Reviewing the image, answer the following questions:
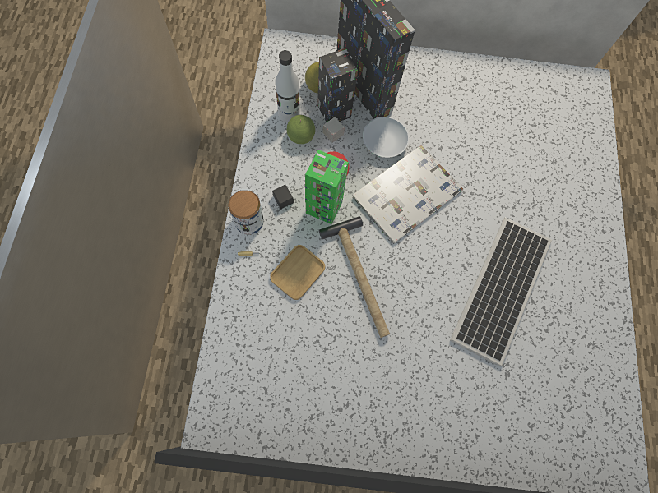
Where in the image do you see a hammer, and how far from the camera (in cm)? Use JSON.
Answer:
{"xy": [357, 268], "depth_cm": 118.4}

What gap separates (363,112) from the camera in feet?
4.47

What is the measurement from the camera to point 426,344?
115.4cm

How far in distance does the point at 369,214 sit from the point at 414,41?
0.66m

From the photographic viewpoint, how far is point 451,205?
127.8cm

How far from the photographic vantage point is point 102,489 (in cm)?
156.7

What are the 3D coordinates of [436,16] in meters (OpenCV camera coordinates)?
(0.317, -0.679, 1.439)

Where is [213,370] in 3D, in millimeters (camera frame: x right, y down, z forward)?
(-265, 283, 1116)

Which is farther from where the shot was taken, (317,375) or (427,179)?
(427,179)

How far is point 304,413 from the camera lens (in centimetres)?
109.3

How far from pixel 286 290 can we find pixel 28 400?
1.921 feet

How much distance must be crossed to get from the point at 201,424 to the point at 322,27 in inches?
47.27

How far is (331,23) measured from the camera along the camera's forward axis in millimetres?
1509

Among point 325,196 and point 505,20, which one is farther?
point 505,20

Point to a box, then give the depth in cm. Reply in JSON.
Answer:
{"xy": [375, 50], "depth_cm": 115.3}

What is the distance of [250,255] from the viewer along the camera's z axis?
120.3 cm

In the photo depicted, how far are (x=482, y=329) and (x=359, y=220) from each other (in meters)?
0.40

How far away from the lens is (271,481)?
62.74 inches

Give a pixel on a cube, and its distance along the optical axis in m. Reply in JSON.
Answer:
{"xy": [333, 130], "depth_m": 1.291}
